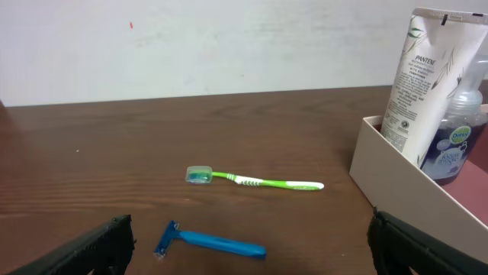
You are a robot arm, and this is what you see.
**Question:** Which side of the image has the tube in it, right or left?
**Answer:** right

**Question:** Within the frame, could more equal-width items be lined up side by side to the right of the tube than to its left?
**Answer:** no

